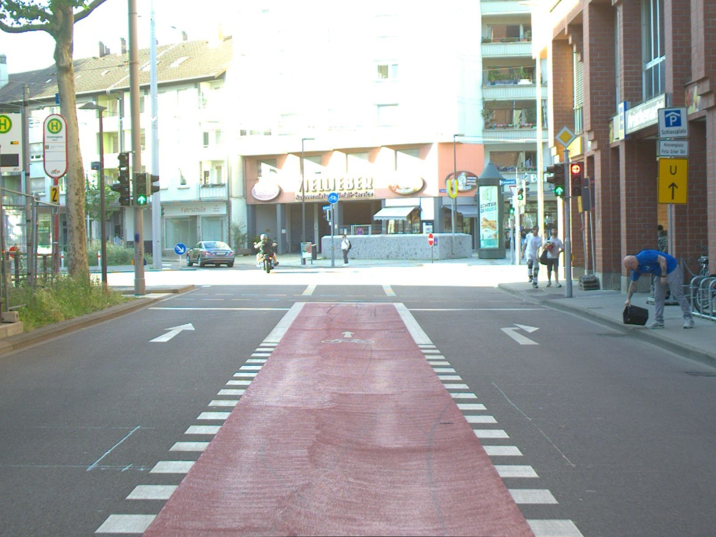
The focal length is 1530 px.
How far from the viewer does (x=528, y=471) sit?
10089mm

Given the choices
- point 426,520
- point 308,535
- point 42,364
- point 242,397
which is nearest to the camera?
point 308,535

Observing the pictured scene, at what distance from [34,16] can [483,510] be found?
27904 millimetres

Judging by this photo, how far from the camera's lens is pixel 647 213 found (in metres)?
36.5

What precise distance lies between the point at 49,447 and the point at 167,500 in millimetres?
2242

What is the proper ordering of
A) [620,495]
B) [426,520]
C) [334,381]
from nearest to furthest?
[426,520] < [620,495] < [334,381]

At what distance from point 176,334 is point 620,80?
20.0m

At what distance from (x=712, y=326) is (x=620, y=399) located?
956 centimetres

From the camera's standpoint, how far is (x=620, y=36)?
40.0 metres

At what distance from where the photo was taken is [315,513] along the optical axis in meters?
8.49

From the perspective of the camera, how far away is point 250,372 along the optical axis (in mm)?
17153

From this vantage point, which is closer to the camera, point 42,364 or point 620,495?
point 620,495

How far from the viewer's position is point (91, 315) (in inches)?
1048

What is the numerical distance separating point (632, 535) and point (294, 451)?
347 centimetres

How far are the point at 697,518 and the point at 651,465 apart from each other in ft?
6.25

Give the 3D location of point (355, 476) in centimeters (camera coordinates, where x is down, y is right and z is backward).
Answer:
(132, -1, -983)

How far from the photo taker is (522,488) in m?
9.57

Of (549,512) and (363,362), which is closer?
(549,512)

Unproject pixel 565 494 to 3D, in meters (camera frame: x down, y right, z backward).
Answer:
(1.36, 1.26, -9.29)

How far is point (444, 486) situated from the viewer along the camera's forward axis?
30.9 ft

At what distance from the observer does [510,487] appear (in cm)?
942

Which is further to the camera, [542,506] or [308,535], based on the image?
[542,506]

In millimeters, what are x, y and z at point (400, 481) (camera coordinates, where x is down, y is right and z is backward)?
(1323, 267, -9573)
